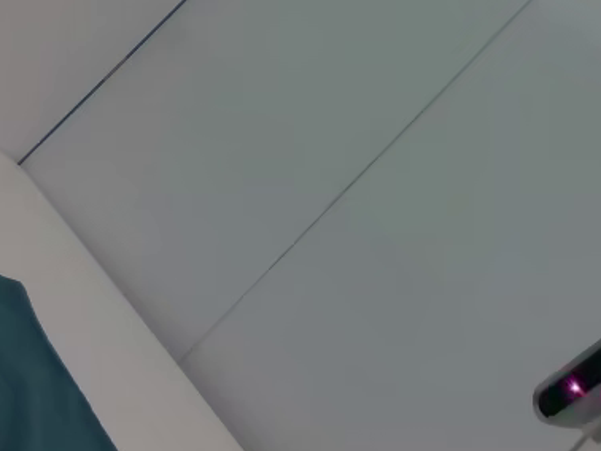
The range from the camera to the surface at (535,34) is 1087 mm.
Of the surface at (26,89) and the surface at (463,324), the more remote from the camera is the surface at (26,89).
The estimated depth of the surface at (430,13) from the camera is 1149 mm.
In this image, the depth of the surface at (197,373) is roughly 1111 mm.
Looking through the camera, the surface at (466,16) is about 1129 mm away.
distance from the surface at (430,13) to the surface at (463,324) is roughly 386 mm
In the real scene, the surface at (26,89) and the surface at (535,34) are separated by 639 mm, point to point.
